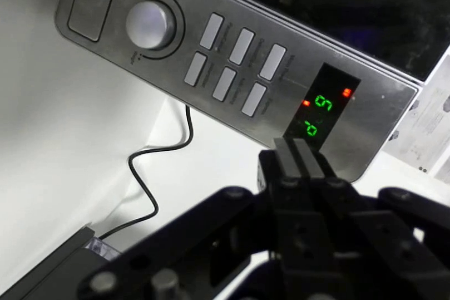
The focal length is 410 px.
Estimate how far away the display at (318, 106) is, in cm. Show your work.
Physical size ≈ 2.4 cm
Edges: (304, 98), (338, 117)
Size in pixels = √((338 - 304)² + (117 - 98)²) = 39 px
Distance from the camera = focal length · physical size / size in pixels = 410 · 2.4 / 39 = 25.2 cm
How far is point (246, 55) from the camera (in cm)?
25.4
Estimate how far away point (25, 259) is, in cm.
50.2
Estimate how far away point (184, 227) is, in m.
0.104
